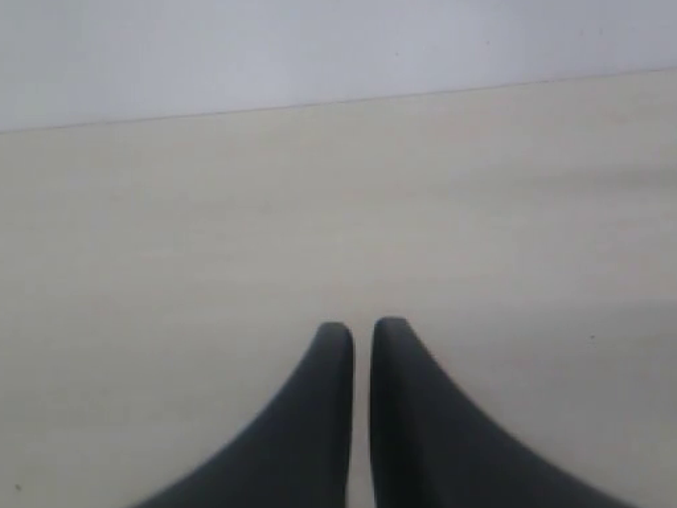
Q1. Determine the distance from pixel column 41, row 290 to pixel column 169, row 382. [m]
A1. 0.143 meters

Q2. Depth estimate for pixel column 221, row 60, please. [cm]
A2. 62.6 centimeters

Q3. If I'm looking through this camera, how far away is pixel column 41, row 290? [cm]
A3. 45.2 centimeters

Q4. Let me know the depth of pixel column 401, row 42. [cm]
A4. 61.7 centimeters

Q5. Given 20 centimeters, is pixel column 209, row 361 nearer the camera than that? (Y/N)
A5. N

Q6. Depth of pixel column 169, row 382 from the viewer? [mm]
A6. 370 millimeters

